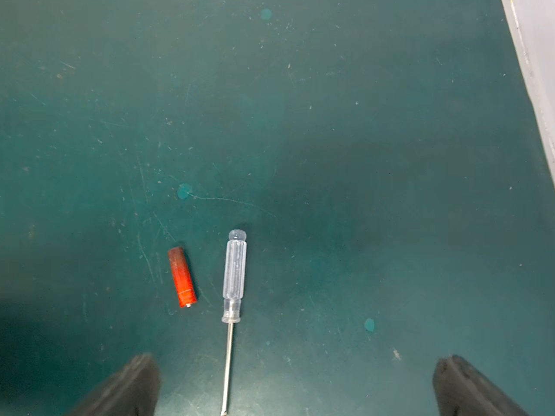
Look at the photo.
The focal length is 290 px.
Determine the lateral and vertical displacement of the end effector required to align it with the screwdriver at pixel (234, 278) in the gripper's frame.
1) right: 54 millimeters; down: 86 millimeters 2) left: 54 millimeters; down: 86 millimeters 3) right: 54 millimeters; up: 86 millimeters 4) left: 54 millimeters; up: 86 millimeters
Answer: 2
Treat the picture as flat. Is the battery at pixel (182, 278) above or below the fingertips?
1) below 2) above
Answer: 2
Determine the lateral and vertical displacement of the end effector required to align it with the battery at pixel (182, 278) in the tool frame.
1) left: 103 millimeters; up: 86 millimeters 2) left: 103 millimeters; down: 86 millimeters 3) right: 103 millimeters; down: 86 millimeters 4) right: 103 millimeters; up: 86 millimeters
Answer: 2
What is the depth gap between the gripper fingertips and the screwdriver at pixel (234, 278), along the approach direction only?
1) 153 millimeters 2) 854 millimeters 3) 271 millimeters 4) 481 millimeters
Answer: 1
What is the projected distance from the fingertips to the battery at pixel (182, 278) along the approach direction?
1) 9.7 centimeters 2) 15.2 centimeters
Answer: 2
